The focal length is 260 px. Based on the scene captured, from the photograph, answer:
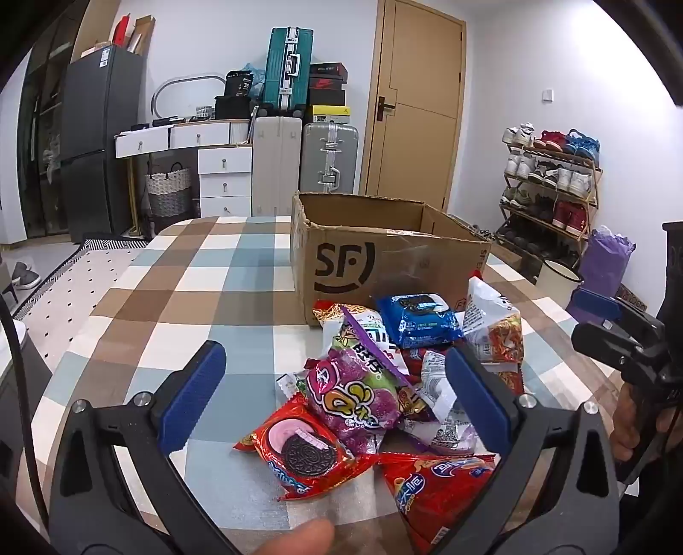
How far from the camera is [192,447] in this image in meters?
0.132

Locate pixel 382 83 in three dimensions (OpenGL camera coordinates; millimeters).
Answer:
(400, 1556, -1809)

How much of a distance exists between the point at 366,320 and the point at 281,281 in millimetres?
168

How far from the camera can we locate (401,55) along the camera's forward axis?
5.543ft

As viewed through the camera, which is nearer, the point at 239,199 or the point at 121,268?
the point at 121,268

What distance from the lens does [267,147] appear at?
1.463 m

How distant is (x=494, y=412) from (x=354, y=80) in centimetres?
232.3

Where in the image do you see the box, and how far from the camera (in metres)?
(384, 265), 0.248 metres

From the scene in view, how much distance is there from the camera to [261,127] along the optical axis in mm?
1392

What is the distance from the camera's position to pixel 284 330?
0.861 feet

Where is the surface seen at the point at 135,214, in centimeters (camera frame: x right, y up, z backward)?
(-147.1, 39.5, -151.0)

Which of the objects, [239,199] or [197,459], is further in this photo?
[239,199]

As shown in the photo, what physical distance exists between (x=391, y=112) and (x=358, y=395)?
7.704ft

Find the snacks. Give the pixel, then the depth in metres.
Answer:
(384,384), 0.139 metres

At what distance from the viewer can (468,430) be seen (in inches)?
5.32

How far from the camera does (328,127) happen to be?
146.1 centimetres

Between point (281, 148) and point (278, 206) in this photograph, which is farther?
point (278, 206)

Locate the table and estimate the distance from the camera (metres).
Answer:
[192,273], 0.339 metres

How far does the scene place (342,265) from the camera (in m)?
0.240

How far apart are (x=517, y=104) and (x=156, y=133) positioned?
102.87 inches
